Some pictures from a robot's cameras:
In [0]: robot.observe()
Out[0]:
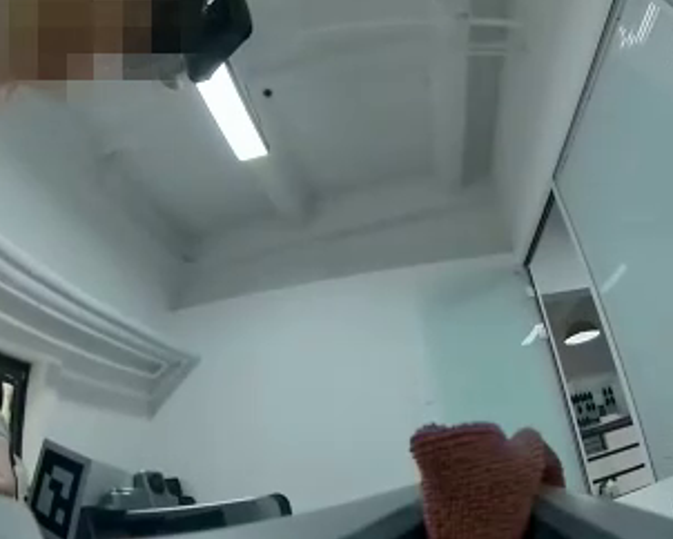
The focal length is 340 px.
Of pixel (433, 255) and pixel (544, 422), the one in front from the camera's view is pixel (544, 422).
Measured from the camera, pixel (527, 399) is 6 feet away.
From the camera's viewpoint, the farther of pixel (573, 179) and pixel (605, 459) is pixel (605, 459).
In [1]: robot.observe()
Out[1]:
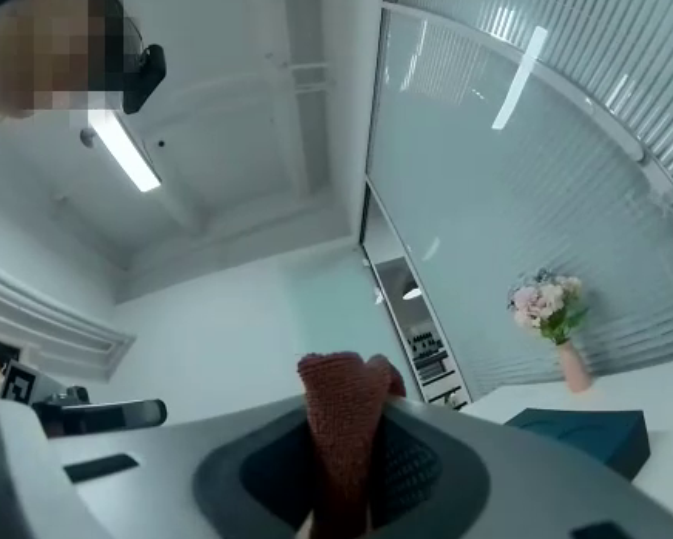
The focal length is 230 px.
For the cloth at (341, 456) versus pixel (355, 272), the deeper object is pixel (355, 272).
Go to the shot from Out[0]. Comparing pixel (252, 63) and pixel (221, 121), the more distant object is pixel (252, 63).
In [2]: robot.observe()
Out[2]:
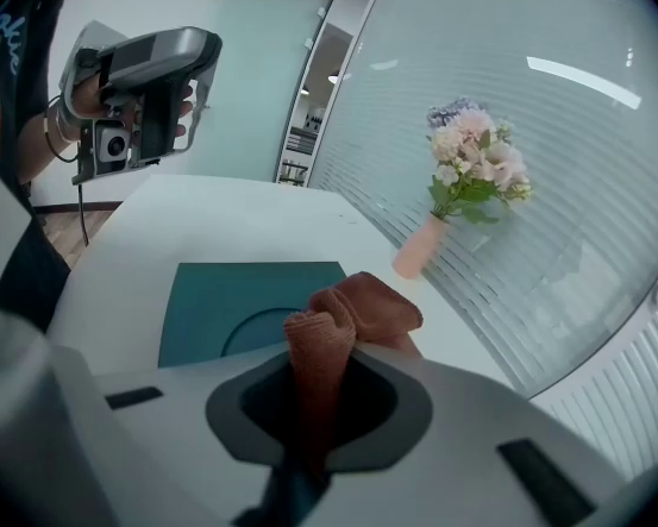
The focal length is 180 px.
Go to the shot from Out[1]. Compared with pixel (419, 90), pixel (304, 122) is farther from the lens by 5 feet.
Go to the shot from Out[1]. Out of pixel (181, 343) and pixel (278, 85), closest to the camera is pixel (278, 85).
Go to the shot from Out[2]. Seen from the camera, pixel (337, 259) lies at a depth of 1 foot.
